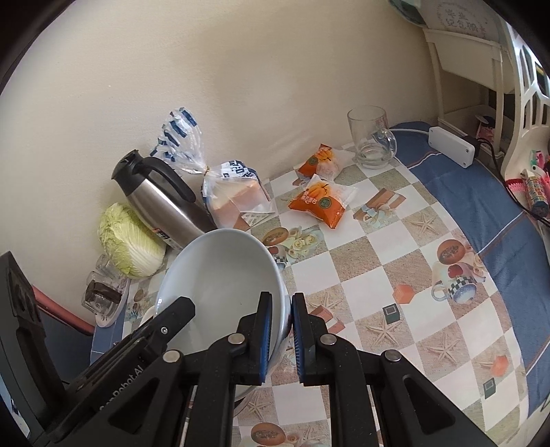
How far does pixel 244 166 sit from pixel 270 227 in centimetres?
13.3

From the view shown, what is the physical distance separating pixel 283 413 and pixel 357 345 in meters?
0.137

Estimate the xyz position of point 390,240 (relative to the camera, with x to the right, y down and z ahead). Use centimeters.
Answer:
(17.2, -0.3, 29.2)

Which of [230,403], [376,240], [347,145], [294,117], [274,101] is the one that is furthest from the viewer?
[347,145]

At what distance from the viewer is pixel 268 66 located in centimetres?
31.8

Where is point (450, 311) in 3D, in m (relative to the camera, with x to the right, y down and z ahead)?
(0.224, 0.089, 0.196)

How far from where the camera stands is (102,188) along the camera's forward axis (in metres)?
0.429

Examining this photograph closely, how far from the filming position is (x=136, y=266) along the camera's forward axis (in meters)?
0.438

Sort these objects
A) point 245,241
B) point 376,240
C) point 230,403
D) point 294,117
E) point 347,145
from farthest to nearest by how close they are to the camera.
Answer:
point 347,145 > point 294,117 > point 376,240 > point 245,241 > point 230,403

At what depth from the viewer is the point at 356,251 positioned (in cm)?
31.0

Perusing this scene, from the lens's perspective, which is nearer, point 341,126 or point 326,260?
point 326,260

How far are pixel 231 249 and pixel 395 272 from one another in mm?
231

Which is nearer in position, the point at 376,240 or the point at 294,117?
the point at 376,240

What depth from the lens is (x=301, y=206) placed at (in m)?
0.374

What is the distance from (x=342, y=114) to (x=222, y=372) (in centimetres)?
52.8

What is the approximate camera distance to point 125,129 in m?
0.341

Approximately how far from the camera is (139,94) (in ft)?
0.963

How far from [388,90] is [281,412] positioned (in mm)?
676

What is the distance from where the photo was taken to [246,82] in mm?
338

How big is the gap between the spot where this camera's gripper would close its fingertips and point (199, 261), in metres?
0.074

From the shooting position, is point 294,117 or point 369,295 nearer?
point 369,295

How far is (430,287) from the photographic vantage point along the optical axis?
0.227m

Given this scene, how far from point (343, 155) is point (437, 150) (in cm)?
22.5

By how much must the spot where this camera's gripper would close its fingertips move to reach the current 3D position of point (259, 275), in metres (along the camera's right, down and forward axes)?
(-0.015, -0.014, 0.014)

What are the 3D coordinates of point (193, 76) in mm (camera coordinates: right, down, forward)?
(-172, -335, 303)

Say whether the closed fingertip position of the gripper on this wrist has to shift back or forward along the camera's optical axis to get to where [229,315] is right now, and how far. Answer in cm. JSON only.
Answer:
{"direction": "forward", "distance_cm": 2.1}

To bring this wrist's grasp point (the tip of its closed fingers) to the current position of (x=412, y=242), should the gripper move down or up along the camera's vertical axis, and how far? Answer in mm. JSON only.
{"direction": "up", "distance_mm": 36}
